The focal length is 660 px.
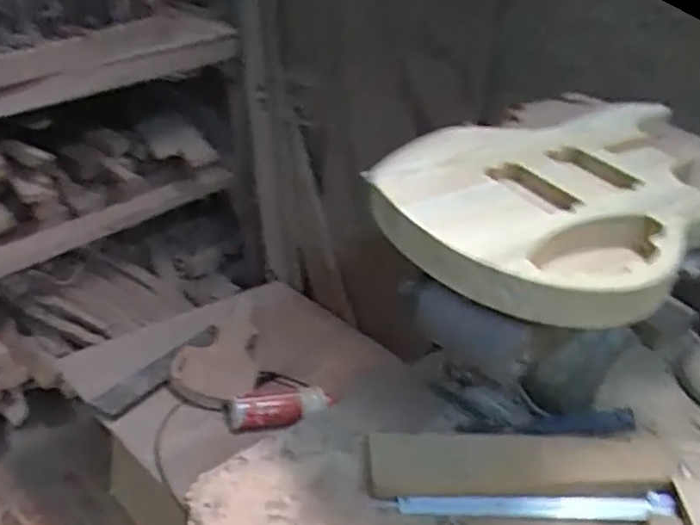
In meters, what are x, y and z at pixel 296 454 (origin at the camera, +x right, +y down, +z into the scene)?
(-0.063, 0.226, 0.778)

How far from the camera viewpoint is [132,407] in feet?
4.195

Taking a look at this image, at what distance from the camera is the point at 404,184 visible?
680 millimetres

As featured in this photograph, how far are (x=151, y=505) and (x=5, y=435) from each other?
1.331 ft

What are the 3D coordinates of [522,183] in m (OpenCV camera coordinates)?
(0.187, -0.086, 0.720)

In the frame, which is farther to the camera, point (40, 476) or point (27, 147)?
point (40, 476)

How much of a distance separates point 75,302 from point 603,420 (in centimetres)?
120.9

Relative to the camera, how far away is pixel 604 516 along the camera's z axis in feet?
2.375

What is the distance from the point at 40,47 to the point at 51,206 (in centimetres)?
37.6

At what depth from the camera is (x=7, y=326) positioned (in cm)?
153.6

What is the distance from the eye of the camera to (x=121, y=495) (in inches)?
58.56

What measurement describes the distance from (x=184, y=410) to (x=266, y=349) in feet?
0.819

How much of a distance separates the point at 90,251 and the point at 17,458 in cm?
51.2

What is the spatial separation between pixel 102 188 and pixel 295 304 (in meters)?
0.522

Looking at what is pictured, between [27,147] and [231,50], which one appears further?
[231,50]

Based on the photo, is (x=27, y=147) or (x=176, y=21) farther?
(x=176, y=21)

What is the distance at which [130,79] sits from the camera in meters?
1.307

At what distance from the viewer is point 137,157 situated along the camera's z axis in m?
1.537

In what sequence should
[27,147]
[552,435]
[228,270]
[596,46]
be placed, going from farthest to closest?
[228,270] → [27,147] → [596,46] → [552,435]

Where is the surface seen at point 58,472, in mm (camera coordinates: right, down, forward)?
(-670, 483, 1514)

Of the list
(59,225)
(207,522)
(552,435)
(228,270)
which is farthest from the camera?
(228,270)

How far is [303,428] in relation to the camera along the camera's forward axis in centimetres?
82.1

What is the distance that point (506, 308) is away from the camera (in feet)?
1.854
